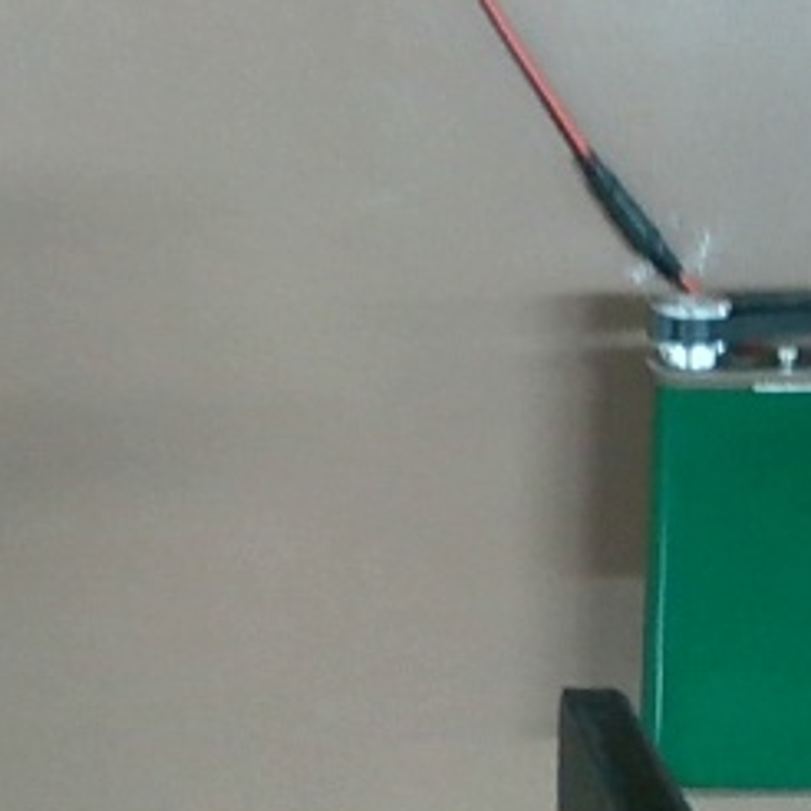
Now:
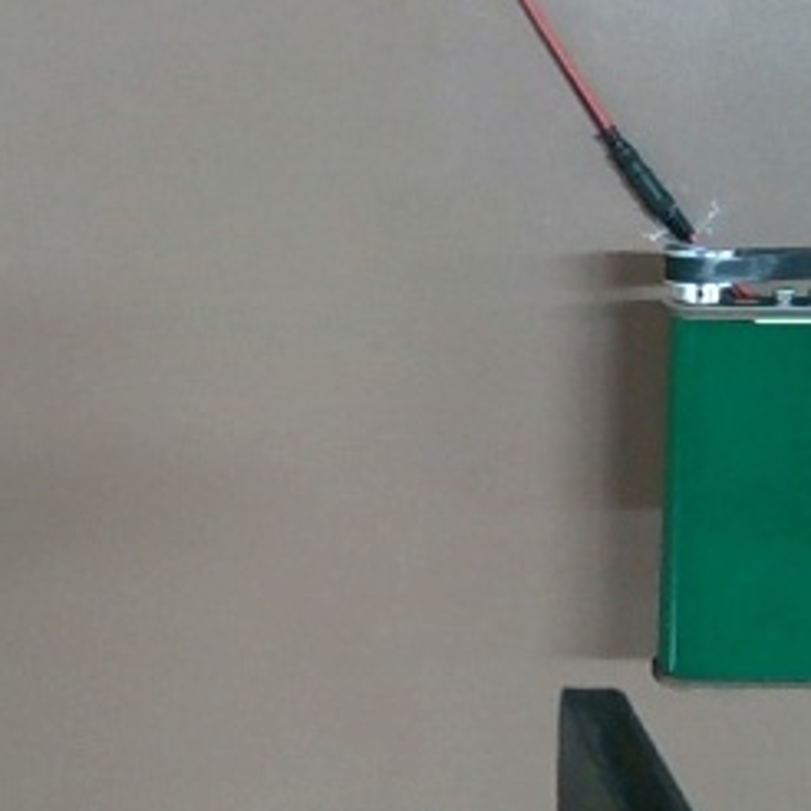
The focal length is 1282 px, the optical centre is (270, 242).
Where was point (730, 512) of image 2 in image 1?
[721, 602]
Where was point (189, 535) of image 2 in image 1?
[114, 610]
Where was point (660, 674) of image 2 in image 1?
hidden
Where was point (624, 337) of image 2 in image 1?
[604, 390]
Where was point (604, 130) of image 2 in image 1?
[581, 153]
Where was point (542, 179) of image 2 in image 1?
[509, 211]
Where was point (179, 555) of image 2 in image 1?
[104, 631]
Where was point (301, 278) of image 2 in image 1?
[235, 324]
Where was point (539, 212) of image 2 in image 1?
[506, 248]
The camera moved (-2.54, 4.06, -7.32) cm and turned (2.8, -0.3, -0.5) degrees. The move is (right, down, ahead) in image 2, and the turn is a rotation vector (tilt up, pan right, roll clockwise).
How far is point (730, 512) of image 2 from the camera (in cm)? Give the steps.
In image 1: (721, 602)
Lens distortion: small
Corrected for the turn = (721, 602) rotated by (-2.8, 0.3, 0.5) degrees = (732, 675)
Disparity in y = 675 - 512 = 163 px
Pixels from centre = 675 - 242 = 433 px
Depth = (focal length * move down - pixels from centre * move ahead) / disparity = (1282 * 4.06 - 433 * (-7.32)) / 163 = (5204.92 - (-3169.56)) / 163 = 8374.48 / 163 = 51.4 cm
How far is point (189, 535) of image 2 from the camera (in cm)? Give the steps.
In image 1: (114, 610)
Lens distortion: small
Corrected for the turn = (114, 610) rotated by (-2.8, 0.3, 0.5) degrees = (115, 677)
Disparity in y = 677 - 535 = 142 px
Pixels from centre = 677 - 242 = 435 px
Depth = (focal length * move down - pixels from centre * move ahead) / disparity = (1282 * 4.06 - 435 * (-7.32)) / 142 = (5204.92 - (-3184.2)) / 142 = 8389.12 / 142 = 59.1 cm
